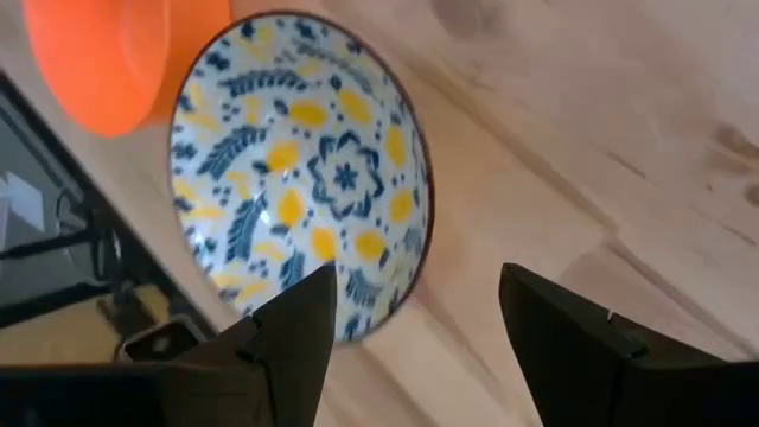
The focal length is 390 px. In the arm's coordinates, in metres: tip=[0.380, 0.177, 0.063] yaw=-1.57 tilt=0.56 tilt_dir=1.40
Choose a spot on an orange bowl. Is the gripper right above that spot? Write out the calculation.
Orange bowl: at (116, 48)
Going straight down, the gripper lands at: (494, 224)
Gap right in the image ≈ -0.224 m
Gap up in the image ≈ 0.082 m
Image right, in the arm's axes = (cos(yaw), sin(yaw)) = (cos(-1.57), sin(-1.57)) = (0.001, -1.000)
Image up, in the arm's axes = (-sin(yaw), cos(yaw)) = (1.000, 0.001)
Move = gap right × image right + gap up × image up = -0.224 × (0.001, -1.000) + 0.082 × (1.000, 0.001) = (0.082, 0.224) m
Target = tip + move = (0.380, 0.177) + (0.082, 0.224) = (0.462, 0.401) m
Distance to move = √(0.082² + 0.224²) = 0.239 m
Lined up (within 0.02 m)? 0.239 ≥ 0.02, so no
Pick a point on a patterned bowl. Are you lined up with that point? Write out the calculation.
Patterned bowl: at (301, 176)
Going straight down, the gripper lands at: (494, 224)
Gap right in the image ≈ -0.091 m
Gap up in the image ≈ 0.015 m
Image right, in the arm's axes = (cos(yaw), sin(yaw)) = (cos(-1.57), sin(-1.57)) = (0.001, -1.000)
Image up, in the arm's axes = (-sin(yaw), cos(yaw)) = (1.000, 0.001)
Move = gap right × image right + gap up × image up = -0.091 × (0.001, -1.000) + 0.015 × (1.000, 0.001) = (0.015, 0.091) m
Target = tip + move = (0.380, 0.177) + (0.015, 0.091) = (0.395, 0.268) m
Distance to move = √(0.015² + 0.091²) = 0.092 m
Lined up (within 0.02 m)? 0.092 ≥ 0.02, so no
